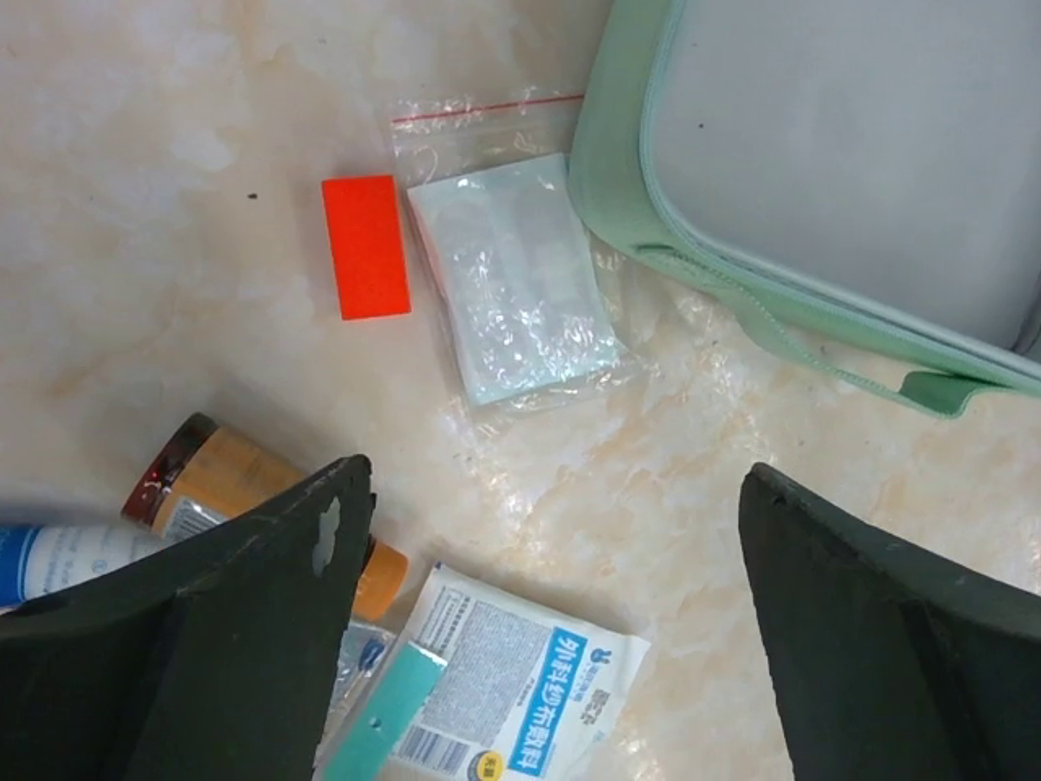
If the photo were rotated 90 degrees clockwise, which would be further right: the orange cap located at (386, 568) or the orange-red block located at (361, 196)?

the orange-red block

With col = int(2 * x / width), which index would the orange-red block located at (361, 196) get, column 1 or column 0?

column 0

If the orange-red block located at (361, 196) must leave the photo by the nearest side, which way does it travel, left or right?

left

